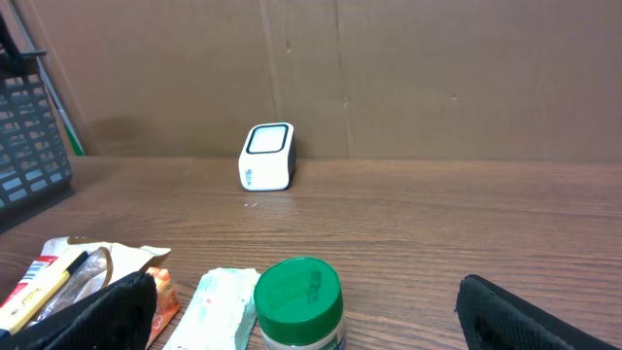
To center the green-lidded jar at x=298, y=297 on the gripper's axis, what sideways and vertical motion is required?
Go 0.7 cm to the left and 10.4 cm down.
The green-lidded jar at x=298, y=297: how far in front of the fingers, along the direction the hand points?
Around 9.7 cm to go.
